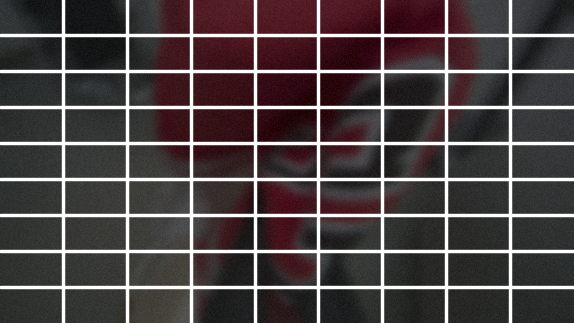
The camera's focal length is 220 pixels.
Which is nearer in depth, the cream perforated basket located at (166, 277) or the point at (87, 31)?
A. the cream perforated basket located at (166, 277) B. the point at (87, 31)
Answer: A
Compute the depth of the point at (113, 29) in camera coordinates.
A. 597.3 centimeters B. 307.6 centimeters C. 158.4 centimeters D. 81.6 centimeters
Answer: C
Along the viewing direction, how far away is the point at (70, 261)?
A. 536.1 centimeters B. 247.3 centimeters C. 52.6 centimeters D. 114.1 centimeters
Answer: C
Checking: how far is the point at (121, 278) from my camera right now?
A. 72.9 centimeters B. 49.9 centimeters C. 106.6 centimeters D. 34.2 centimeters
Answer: B
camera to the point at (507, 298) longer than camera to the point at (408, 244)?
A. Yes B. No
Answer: B
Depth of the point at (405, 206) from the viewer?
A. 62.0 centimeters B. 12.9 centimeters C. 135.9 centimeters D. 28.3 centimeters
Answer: A
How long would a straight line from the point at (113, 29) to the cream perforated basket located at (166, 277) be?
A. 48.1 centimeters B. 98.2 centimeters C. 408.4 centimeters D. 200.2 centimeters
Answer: D
